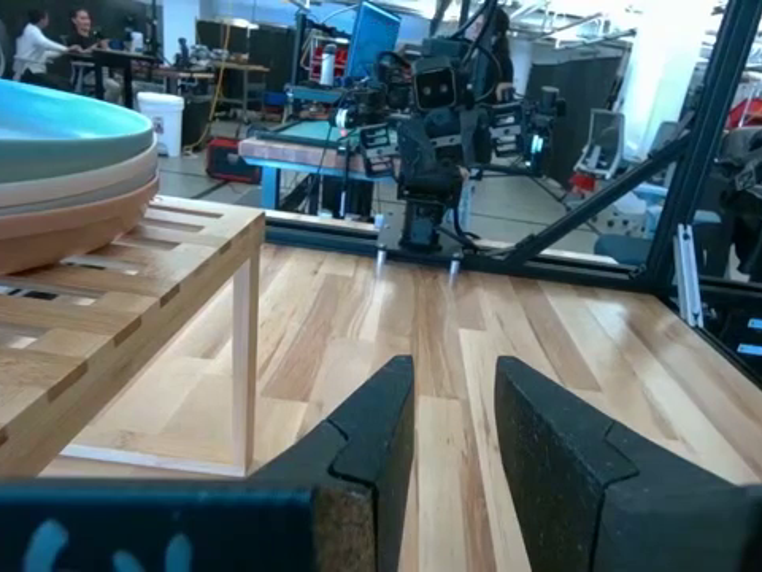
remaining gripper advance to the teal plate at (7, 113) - 169mm
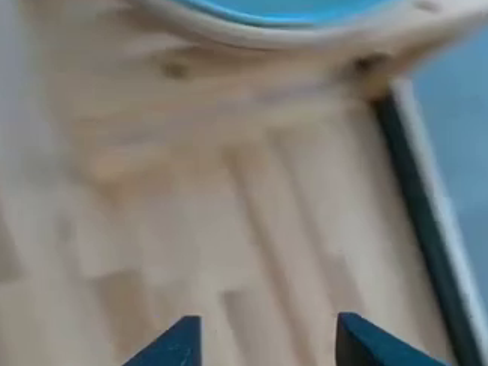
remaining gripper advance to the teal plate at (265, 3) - 131mm
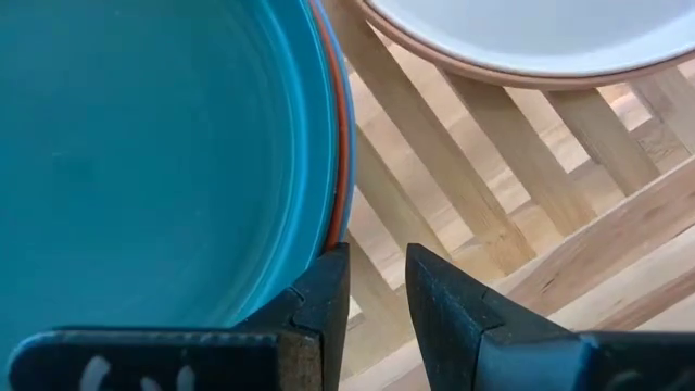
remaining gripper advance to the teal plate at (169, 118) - 36mm
